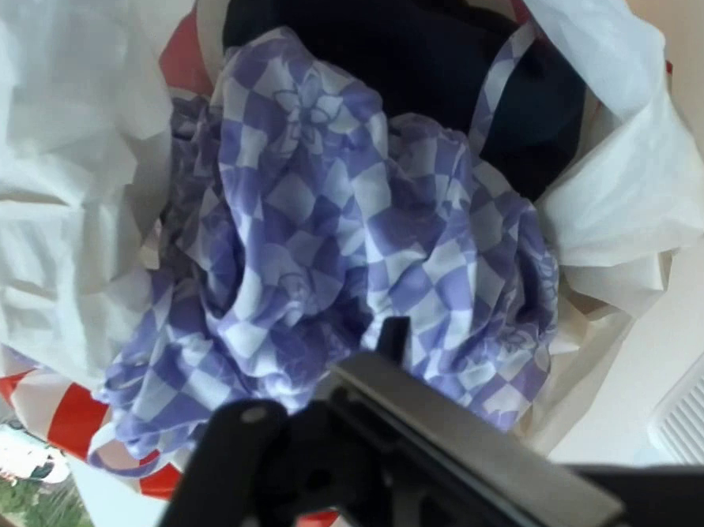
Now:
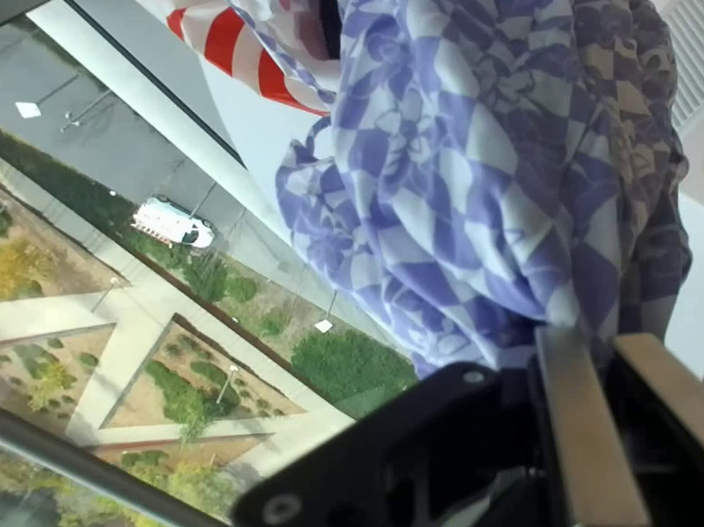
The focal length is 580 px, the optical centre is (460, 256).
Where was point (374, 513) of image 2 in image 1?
on the gripper
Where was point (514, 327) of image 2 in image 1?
moved
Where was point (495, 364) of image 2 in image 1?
moved
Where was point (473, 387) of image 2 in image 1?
on the gripper
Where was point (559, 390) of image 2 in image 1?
on the gripper
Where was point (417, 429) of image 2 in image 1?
on the gripper
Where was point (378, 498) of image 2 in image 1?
on the gripper
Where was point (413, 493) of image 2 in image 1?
on the gripper
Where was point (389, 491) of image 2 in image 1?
on the gripper
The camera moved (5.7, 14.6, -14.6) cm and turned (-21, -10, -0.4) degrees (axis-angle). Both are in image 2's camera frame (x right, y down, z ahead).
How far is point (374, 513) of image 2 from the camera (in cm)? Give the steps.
In image 1: it moves with the camera, so can't triangulate
Depth by eye ≈ 8.3 cm
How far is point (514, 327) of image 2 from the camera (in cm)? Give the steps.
In image 1: it moved, so can't triangulate
Depth by eye ≈ 14.1 cm
